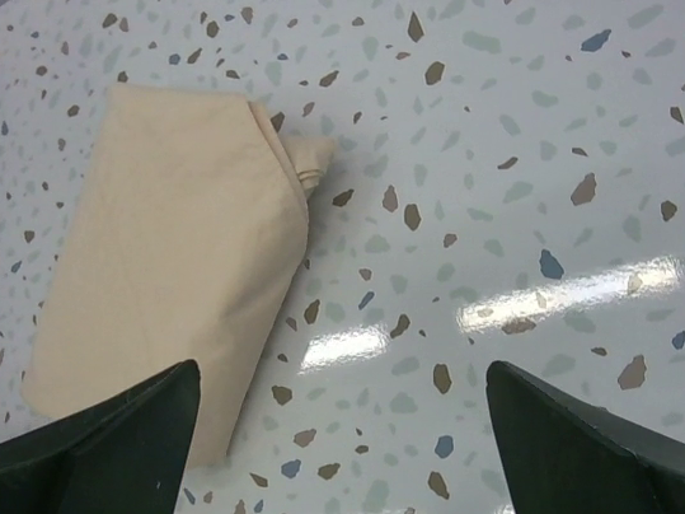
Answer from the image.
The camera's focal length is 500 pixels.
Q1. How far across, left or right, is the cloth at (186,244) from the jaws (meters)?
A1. 0.117 m left.

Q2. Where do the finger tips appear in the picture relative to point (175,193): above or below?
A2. Below.

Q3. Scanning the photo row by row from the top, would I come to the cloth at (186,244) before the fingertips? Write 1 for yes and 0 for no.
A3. 1.

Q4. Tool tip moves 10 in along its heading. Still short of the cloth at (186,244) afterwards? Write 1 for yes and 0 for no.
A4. 0

